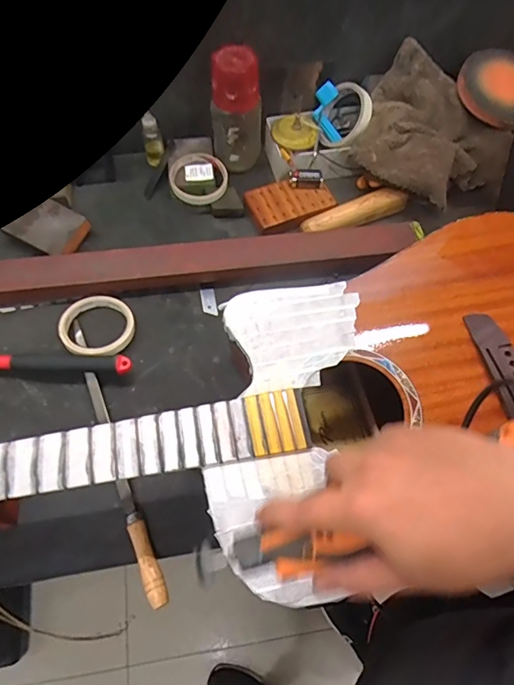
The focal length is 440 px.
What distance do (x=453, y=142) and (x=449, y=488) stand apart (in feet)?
1.877

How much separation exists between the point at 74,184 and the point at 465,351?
603 millimetres

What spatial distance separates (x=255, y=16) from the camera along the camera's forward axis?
565 millimetres

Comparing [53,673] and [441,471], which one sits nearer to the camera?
[441,471]

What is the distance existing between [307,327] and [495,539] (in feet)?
0.893

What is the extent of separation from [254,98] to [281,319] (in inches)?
13.72

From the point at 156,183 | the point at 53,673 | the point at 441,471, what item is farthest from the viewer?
the point at 53,673

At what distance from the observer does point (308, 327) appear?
459 millimetres

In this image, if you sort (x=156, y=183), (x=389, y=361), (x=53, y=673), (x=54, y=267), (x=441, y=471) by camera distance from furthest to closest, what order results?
1. (x=53, y=673)
2. (x=156, y=183)
3. (x=54, y=267)
4. (x=389, y=361)
5. (x=441, y=471)

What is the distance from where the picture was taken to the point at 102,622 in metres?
1.070

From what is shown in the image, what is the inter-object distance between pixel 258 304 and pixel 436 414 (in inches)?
8.14

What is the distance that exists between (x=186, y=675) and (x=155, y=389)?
86.4 cm

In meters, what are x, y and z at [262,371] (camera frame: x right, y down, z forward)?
(0.005, 0.029, 0.439)

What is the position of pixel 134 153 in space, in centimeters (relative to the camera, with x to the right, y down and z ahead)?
(-19.6, -30.3, 71.6)

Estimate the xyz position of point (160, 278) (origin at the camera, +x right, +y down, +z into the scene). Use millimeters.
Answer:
(-127, -85, 588)

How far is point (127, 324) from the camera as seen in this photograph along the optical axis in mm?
574

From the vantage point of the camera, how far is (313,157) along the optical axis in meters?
0.652

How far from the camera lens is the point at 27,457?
0.397 m

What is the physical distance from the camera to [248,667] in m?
1.035

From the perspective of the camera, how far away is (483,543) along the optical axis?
0.728 feet

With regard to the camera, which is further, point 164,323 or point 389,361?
point 164,323

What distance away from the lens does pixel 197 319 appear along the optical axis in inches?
23.19
